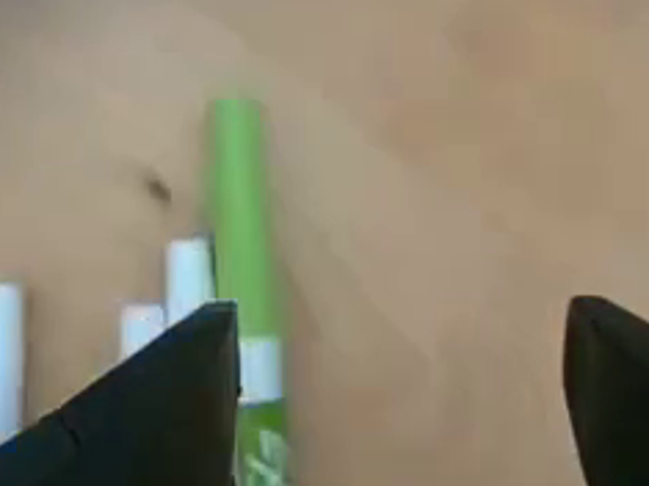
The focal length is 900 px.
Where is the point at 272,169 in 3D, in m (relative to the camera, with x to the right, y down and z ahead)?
(-0.011, -0.015, 0.182)

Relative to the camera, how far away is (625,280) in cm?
19.1

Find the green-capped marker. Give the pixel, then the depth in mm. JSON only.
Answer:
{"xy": [241, 271], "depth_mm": 179}

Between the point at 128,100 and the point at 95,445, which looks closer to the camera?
the point at 95,445

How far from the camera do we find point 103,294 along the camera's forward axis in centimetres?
17.7

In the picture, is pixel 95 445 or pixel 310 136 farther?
pixel 310 136

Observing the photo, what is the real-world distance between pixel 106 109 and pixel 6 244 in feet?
0.109

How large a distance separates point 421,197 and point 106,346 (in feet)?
0.230

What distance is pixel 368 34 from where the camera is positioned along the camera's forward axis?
0.186 m

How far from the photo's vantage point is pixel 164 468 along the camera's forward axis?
0.072m

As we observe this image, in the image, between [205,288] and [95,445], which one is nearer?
[95,445]

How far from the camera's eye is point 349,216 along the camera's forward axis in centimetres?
18.4

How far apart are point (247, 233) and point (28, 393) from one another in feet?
0.172

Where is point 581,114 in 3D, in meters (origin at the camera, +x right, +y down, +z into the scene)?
(0.055, -0.028, 0.191)

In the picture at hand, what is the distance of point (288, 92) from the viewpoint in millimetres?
184

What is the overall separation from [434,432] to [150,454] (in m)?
0.123

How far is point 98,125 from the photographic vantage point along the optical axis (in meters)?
0.178

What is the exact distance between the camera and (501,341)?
18.7cm
